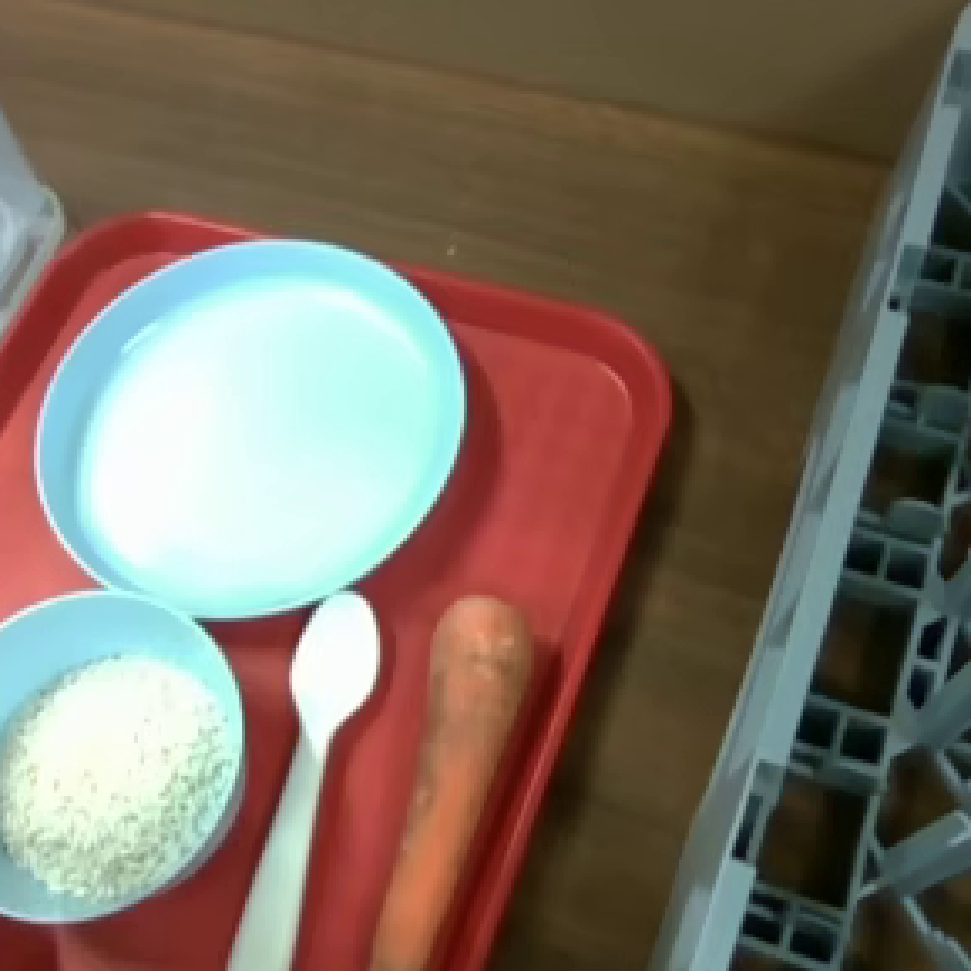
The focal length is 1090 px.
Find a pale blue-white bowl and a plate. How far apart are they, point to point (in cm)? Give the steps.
Pale blue-white bowl: pixel (92, 626), depth ≈ 41.2 cm
Plate: pixel (253, 408), depth ≈ 48.0 cm
Difference in the image plane ≈ 10.6 cm
Depth difference = 48.0 − 41.2 = 6.8 cm
Distance = √(difference in the image plane² + depth difference²) = √(10.6² + 6.8²) = 12.6 cm
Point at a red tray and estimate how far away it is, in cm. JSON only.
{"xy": [522, 539], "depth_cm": 44.4}
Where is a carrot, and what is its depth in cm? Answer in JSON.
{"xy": [478, 643], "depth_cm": 39.0}
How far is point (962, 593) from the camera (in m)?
0.382
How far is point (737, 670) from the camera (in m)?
0.417
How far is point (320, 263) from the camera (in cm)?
48.9
